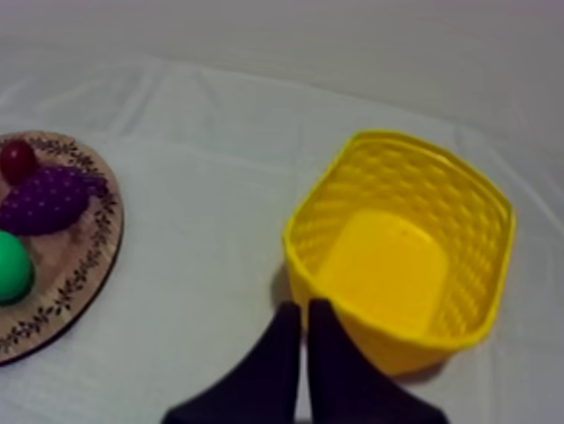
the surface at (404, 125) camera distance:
0.600 meters.
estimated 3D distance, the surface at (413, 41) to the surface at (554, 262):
0.356 meters.
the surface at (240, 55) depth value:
0.618 meters.
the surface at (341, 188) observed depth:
0.423 meters.
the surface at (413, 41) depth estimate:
0.559 meters.
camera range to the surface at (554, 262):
0.480 meters.
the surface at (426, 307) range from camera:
0.416 meters.
